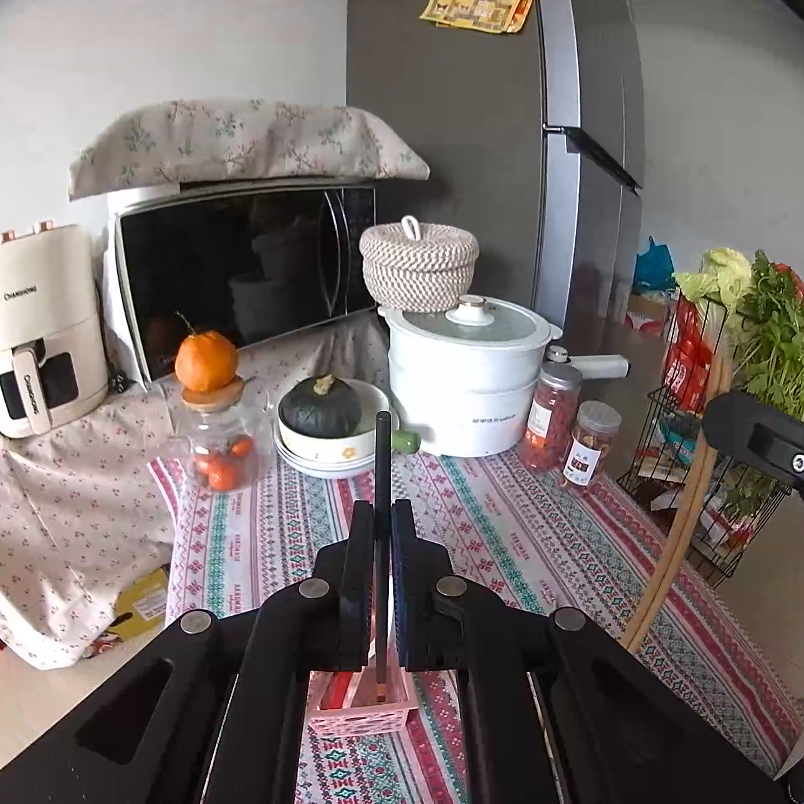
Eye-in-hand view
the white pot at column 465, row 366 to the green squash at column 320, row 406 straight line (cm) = 18.7
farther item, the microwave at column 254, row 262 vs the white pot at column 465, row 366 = microwave
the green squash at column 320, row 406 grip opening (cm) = 10.8
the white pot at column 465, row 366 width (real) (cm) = 21.2
